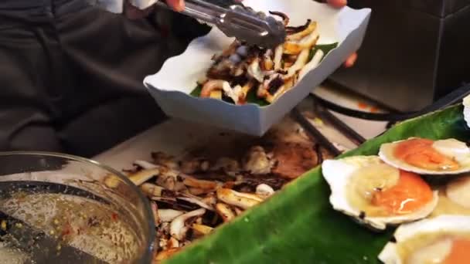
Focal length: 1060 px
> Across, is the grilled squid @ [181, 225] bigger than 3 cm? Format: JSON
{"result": false}
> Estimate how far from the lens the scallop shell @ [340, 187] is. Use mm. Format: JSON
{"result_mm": 840}
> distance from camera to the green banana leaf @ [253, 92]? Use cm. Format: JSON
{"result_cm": 97.5}
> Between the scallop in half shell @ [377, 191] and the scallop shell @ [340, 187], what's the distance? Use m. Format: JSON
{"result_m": 0.029}
